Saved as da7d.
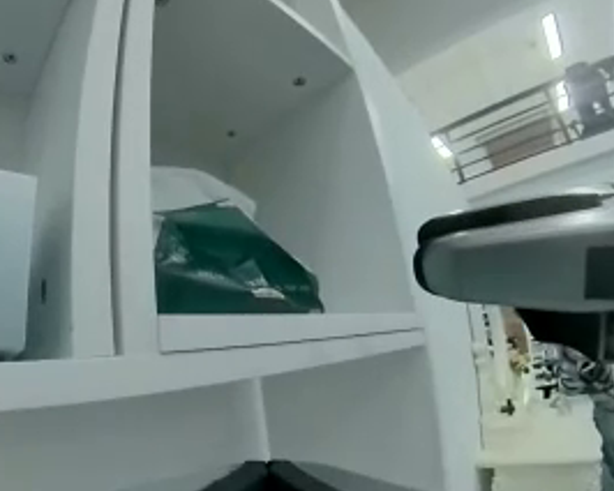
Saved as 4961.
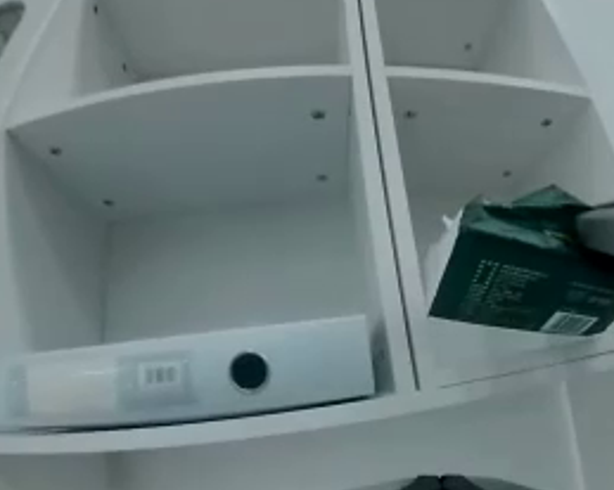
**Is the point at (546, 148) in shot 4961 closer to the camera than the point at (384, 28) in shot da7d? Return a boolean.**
True

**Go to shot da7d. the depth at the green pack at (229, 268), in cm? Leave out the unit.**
20.1

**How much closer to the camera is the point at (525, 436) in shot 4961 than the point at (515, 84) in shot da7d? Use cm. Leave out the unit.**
321.1

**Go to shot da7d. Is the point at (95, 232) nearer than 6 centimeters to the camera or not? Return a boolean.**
False

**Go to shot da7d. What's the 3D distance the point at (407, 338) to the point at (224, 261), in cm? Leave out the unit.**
17.5

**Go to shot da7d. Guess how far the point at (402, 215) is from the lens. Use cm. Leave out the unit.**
35.7

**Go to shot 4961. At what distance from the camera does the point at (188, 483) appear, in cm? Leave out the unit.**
43.9

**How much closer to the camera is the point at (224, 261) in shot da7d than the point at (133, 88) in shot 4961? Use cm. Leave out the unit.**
16.6

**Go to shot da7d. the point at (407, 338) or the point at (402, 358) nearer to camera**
point at (407, 338)

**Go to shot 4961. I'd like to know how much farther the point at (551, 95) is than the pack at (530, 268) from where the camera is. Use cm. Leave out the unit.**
14.7

